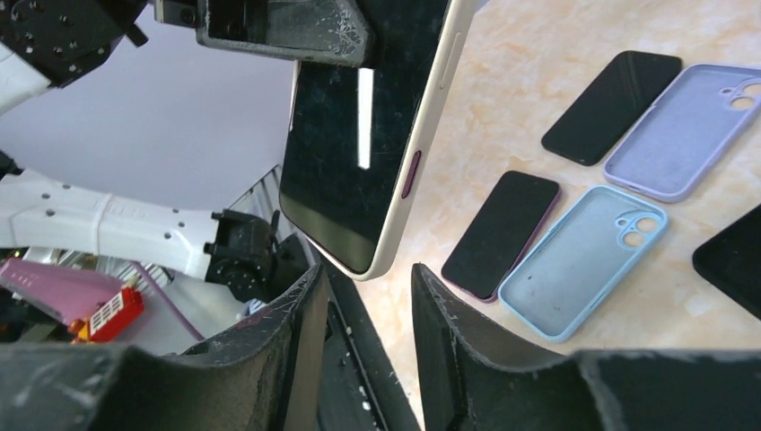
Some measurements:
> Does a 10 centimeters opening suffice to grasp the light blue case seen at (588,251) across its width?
Yes.
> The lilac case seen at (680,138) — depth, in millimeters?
Around 360 millimeters.
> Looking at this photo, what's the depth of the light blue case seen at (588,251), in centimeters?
Around 35.4 centimeters.
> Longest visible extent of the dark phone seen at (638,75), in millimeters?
Around 151 millimeters.
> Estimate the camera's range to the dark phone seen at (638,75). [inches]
Around 16.3 inches.
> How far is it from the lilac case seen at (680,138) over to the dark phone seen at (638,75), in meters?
Around 0.096 meters.
